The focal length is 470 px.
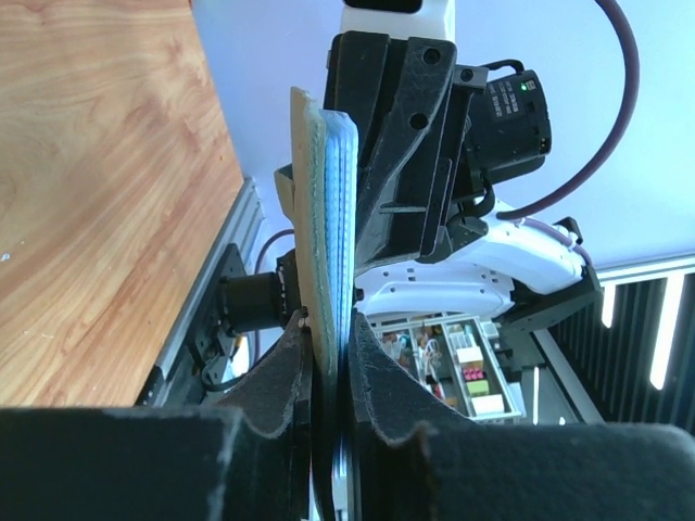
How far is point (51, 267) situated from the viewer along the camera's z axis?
0.267 meters

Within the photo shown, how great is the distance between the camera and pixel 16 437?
0.032 m

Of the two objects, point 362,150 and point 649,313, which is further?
point 649,313

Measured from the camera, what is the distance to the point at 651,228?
0.803 m

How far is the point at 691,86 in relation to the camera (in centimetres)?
68.8

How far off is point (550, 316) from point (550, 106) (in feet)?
1.136

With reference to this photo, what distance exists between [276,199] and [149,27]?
0.360m

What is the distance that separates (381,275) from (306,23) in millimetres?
397

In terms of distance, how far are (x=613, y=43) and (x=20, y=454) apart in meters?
0.809

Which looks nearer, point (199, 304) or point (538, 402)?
point (199, 304)

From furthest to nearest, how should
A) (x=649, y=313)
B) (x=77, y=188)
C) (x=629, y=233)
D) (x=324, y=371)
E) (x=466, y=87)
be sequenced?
(x=649, y=313) > (x=629, y=233) > (x=77, y=188) > (x=466, y=87) > (x=324, y=371)

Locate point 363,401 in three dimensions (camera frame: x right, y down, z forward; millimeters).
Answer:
(3, 24, 80)

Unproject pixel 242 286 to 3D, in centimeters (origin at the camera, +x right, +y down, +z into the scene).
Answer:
(-11.4, 2.8, 50.7)

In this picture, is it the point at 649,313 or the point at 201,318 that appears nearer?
the point at 201,318

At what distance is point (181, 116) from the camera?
0.509 meters

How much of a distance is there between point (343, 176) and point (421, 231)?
0.451 ft

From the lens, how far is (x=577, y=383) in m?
4.879

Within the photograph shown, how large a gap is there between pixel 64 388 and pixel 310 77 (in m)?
0.562

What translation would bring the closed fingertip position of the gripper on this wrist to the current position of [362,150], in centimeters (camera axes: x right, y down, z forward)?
(1.1, -6.6, 5.3)

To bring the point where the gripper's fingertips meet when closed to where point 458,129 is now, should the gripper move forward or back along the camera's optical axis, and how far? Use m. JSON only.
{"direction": "forward", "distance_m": 0.092}

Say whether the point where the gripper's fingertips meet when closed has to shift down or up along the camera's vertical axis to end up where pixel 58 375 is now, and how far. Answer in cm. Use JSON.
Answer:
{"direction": "down", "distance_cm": 4.6}

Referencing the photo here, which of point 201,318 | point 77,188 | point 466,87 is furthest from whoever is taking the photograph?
point 201,318

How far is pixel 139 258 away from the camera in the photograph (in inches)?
14.52

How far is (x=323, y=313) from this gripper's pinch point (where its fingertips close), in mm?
46

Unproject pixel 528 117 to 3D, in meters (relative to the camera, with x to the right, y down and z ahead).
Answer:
(0.110, -0.087, 0.288)

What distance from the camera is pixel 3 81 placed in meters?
0.254

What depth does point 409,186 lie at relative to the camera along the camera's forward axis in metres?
0.226
